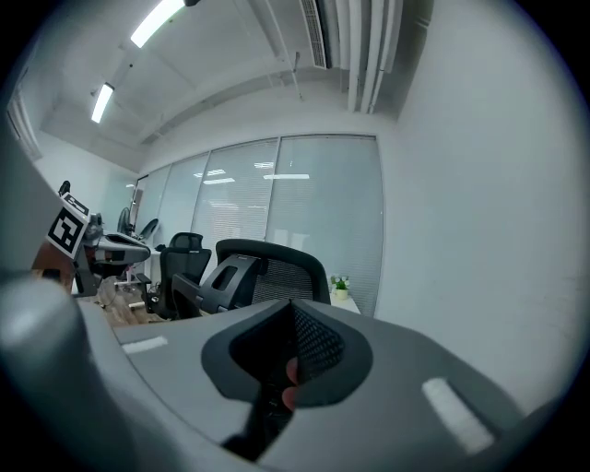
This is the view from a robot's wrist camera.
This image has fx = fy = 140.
Please compute the straight-line distance between the point at (373, 150) and the point at (206, 213).
A) 2.49 meters
B) 1.21 meters
Answer:
A) 2.49 meters
Less than 3.6 meters between the lens and the point at (340, 205)?
A) No
B) Yes
Answer:
B) Yes
Please tell me the depth of the point at (292, 124) as seen from the camera.
A) 5.26 meters
B) 1.74 meters
C) 9.14 meters
D) 3.03 meters
Answer:
B) 1.74 meters
depth from camera for the point at (206, 213)
A) 1.90 meters
B) 3.30 meters
C) 1.09 meters
Answer:
A) 1.90 meters
Is the point at (257, 167) less than 0.85 meters away from where the picture was taken?
A) Yes
B) No
Answer:
B) No
